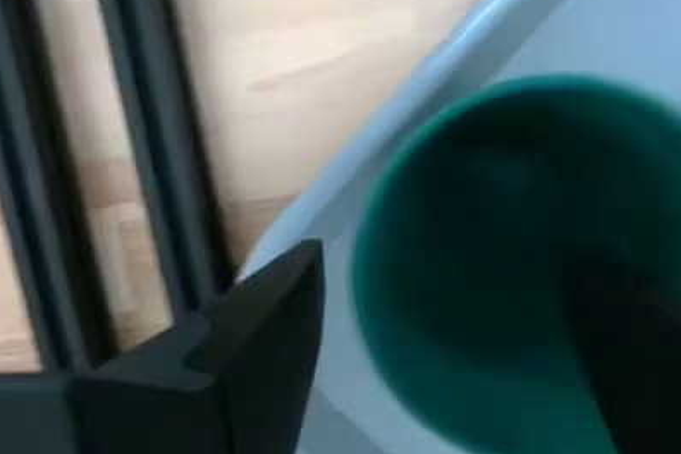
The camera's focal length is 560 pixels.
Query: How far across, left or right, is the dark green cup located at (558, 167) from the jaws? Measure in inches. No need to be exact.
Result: 2 inches to the right
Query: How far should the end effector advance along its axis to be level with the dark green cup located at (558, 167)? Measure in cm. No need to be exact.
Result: 8 centimeters
